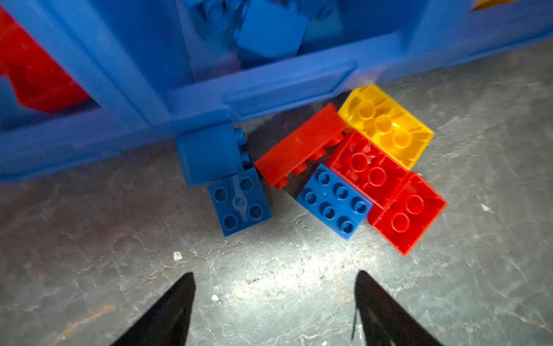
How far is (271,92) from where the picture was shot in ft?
0.351

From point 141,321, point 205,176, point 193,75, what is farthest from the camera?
point 193,75

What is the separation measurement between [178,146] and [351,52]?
0.376 feet

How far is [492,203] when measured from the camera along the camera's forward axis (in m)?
0.163

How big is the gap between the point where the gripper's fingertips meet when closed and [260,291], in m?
0.076

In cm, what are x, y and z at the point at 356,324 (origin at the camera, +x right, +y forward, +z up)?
(6.7, 15.9, -11.8)

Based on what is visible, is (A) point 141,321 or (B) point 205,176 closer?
(A) point 141,321

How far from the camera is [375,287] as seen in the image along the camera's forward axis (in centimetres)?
8.0

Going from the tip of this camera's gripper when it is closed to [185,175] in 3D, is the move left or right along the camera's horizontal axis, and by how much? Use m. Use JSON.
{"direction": "left", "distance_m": 0.058}

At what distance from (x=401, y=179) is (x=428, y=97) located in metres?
0.078

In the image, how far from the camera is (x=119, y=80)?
0.081 metres

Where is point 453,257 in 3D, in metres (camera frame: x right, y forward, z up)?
(0.150, 0.162, -0.068)

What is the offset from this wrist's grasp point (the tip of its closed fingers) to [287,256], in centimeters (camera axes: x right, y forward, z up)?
(1.0, 6.3, -1.5)

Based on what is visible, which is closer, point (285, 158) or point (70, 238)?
point (285, 158)

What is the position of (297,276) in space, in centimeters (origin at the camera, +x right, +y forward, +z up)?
(1.9, 15.8, -8.0)

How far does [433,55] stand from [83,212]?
0.867ft

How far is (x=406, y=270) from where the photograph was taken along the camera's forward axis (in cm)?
16.1

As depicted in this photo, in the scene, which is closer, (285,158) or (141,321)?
(141,321)

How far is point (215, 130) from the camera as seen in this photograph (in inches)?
4.96

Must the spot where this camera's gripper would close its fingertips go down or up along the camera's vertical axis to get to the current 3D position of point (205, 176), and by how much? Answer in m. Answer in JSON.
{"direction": "up", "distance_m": 0.047}

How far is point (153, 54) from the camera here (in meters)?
0.097

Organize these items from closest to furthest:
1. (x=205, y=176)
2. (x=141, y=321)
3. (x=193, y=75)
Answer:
(x=141, y=321)
(x=205, y=176)
(x=193, y=75)

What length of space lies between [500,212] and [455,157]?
0.192 feet

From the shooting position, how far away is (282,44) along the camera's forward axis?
12.4cm

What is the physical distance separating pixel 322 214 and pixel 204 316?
4.85 inches

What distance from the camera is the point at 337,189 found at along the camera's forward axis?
13.8 centimetres

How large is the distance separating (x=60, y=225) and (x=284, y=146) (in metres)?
0.188
